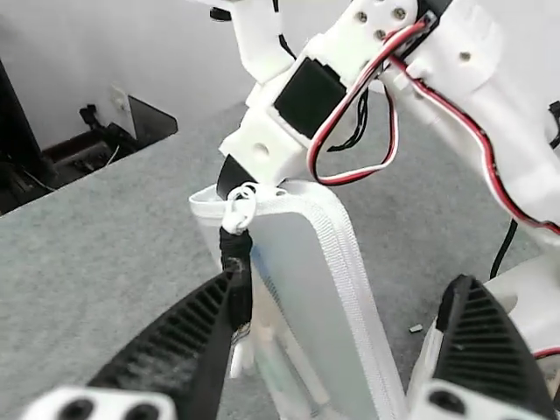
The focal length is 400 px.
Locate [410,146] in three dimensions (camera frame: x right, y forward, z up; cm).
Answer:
(21.9, 62.3, 9.2)

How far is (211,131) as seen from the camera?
0.650 meters

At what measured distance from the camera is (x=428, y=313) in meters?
0.412

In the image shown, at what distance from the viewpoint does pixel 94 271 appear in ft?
1.461

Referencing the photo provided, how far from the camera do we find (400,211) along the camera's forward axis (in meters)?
0.519

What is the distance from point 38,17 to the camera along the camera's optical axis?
56.60 inches

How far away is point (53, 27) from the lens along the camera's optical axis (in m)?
1.483

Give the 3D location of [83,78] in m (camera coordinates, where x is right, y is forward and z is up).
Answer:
(-0.765, 1.639, 0.522)

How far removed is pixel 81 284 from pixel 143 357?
0.390m

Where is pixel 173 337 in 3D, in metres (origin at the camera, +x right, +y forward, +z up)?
(-0.023, 0.094, -0.031)

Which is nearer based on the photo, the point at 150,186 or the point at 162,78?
the point at 150,186

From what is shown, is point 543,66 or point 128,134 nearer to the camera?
point 543,66

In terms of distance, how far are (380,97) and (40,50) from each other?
1.385 meters

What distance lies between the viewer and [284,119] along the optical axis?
0.630ft

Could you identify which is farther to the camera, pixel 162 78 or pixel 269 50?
pixel 162 78

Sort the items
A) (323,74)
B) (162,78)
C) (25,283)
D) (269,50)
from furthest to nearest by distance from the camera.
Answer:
1. (162,78)
2. (25,283)
3. (269,50)
4. (323,74)

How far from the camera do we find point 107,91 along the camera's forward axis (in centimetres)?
160.8

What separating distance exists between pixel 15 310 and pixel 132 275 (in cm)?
11.7

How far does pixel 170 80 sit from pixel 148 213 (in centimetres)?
92.2

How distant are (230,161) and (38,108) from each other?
5.711ft

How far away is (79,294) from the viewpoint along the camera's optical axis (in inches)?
16.67

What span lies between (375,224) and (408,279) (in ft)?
0.280

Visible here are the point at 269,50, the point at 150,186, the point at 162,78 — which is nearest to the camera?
the point at 269,50
